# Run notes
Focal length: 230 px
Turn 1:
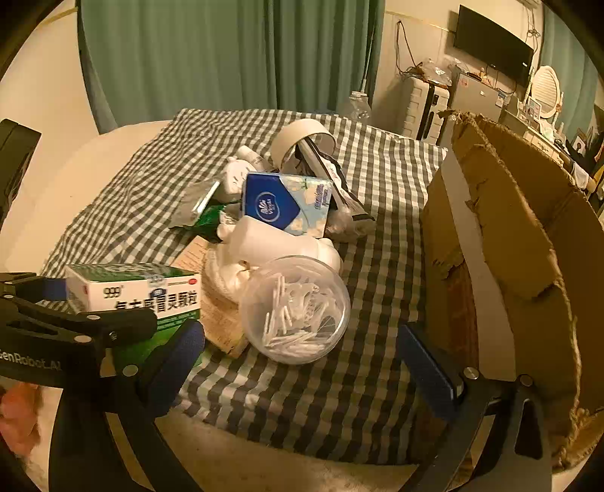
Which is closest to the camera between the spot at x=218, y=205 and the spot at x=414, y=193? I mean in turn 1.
The spot at x=218, y=205

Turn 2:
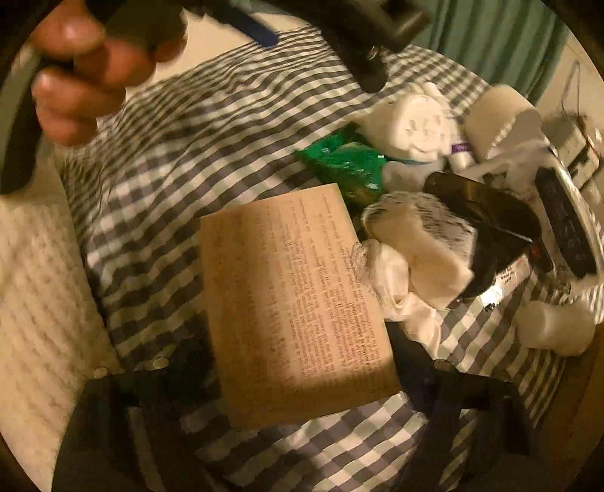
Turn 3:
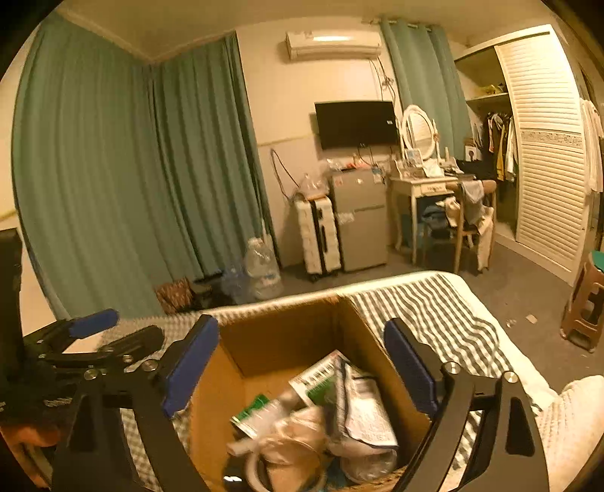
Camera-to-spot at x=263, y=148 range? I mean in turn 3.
72.7 inches

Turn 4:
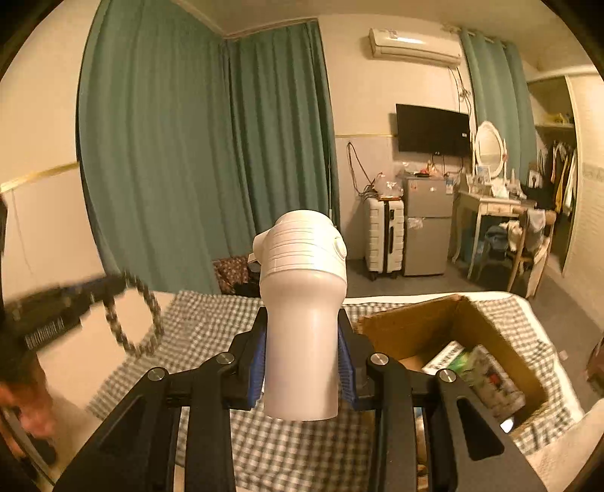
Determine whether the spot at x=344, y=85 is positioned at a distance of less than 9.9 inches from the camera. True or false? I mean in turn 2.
True

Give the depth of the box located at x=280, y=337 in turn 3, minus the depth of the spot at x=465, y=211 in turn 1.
8.7 inches

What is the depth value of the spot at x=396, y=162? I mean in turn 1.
13.4 inches

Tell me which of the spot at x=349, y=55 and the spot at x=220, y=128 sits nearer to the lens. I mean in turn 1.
The spot at x=220, y=128

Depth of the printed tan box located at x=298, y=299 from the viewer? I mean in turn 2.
3.5 inches

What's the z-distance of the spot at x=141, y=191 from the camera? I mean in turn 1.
12.1 inches

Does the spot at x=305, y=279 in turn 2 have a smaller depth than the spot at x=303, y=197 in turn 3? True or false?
True

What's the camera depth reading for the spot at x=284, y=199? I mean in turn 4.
83.9 inches

